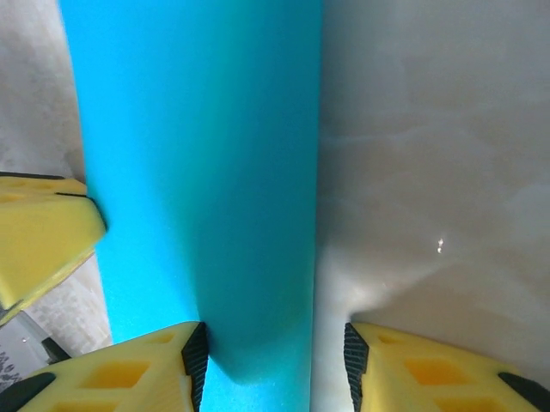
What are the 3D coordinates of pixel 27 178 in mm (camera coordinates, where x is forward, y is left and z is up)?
(140, 103, 13)

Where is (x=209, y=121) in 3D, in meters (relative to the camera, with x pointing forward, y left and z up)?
(0.075, 0.015, 0.020)

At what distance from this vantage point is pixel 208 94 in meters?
0.072

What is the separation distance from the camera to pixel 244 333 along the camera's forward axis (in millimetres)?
94

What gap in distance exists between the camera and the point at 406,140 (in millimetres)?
62

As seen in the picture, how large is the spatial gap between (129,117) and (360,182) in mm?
63

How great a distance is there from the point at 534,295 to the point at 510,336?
0.011 meters

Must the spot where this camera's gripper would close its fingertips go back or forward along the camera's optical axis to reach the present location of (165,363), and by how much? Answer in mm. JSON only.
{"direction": "back", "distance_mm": 26}

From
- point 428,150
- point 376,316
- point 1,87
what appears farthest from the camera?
point 1,87

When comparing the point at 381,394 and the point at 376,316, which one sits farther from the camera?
the point at 376,316

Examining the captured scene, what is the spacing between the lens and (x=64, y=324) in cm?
33.6

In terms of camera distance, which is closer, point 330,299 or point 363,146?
point 363,146

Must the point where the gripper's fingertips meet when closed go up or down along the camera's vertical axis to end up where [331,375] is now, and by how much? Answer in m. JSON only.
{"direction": "down", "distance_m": 0.017}

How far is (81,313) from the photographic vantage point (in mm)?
274

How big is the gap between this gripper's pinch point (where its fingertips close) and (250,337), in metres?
0.007

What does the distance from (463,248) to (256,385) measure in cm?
7.2

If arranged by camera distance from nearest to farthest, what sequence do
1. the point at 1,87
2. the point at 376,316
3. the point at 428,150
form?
the point at 428,150 < the point at 376,316 < the point at 1,87

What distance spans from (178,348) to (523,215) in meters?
0.071

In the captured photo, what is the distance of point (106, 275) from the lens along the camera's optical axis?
135mm

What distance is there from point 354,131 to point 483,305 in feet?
0.142

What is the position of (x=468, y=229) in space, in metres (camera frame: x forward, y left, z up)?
(0.062, -0.036, -0.004)

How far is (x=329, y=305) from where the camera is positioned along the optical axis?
0.306ft

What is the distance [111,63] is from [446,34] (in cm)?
7.9

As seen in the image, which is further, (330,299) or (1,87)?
(1,87)

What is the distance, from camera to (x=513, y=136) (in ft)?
0.170

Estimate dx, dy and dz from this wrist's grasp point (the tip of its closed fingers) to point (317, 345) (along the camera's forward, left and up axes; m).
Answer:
(0.011, -0.012, -0.007)

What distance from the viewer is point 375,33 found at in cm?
5.7
